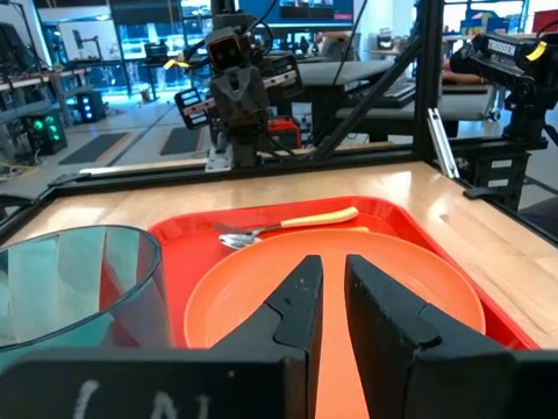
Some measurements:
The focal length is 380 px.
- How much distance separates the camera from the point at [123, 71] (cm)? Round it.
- 551cm
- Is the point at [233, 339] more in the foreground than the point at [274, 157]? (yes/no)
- yes
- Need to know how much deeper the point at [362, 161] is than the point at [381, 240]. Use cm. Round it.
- 35cm
